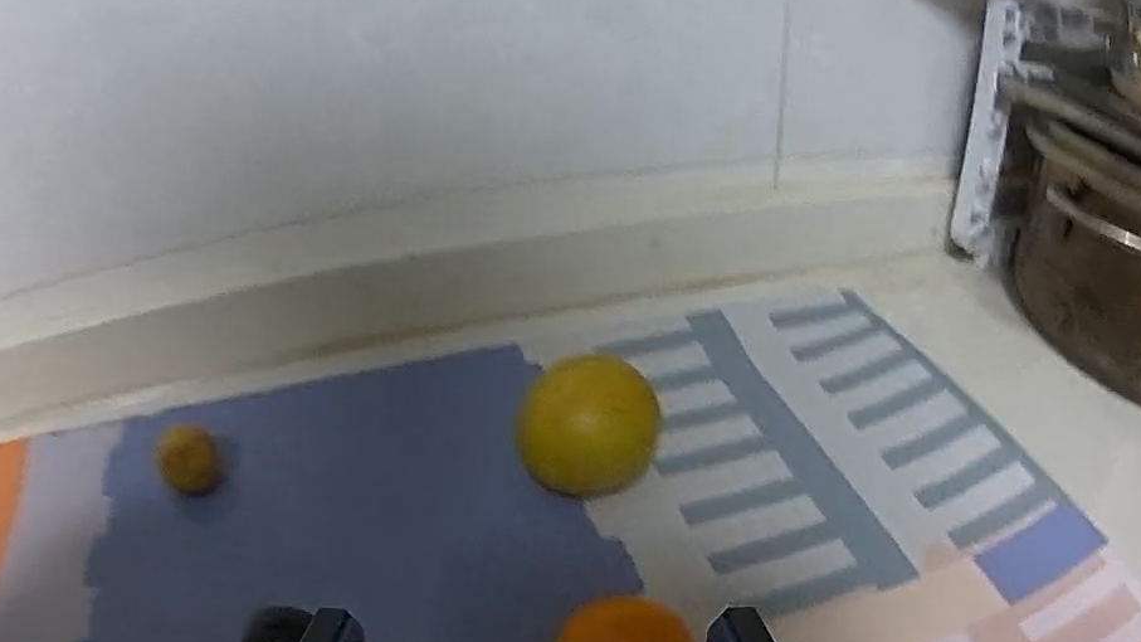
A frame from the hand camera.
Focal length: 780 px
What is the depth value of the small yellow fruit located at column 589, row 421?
around 257 millimeters
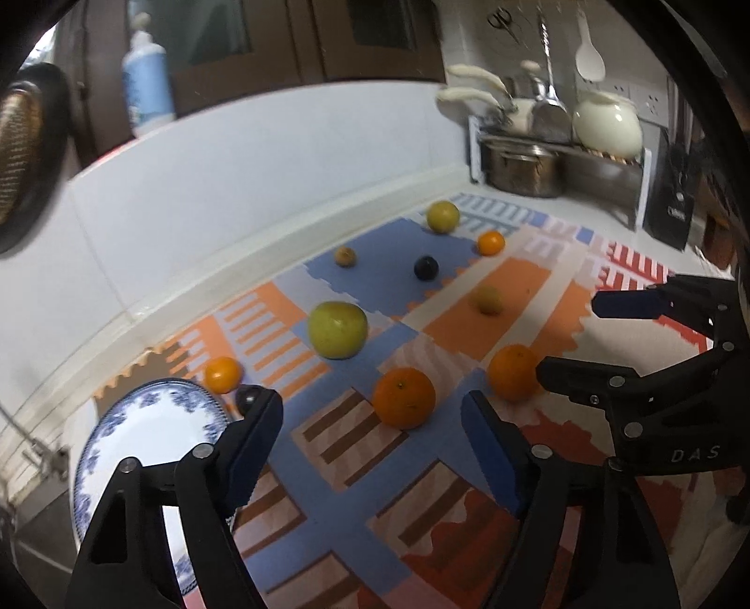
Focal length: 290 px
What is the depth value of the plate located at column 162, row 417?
around 205 millimeters
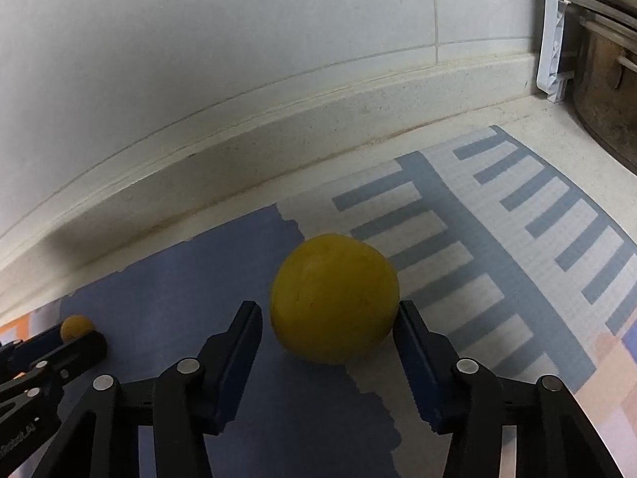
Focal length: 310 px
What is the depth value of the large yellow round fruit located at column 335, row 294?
around 94 millimeters
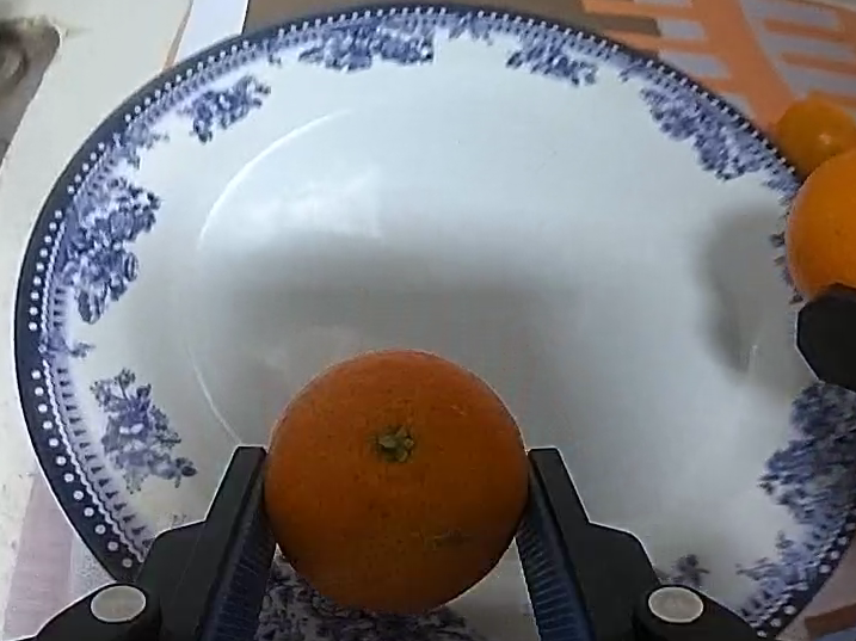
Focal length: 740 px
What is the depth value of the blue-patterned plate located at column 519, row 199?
around 198 millimeters
